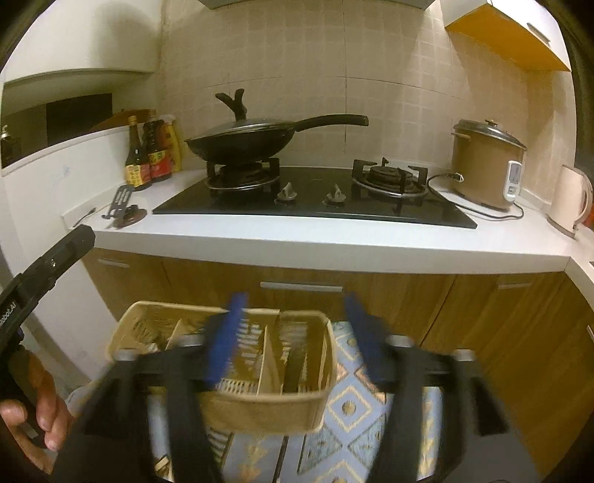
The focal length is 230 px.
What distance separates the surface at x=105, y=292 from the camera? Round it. approximately 53 centimetres
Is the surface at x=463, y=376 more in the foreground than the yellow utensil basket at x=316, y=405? yes
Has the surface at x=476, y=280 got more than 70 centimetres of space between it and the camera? no
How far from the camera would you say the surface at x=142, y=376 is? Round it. approximately 6 centimetres
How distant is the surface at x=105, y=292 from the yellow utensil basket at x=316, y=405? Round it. approximately 74 centimetres
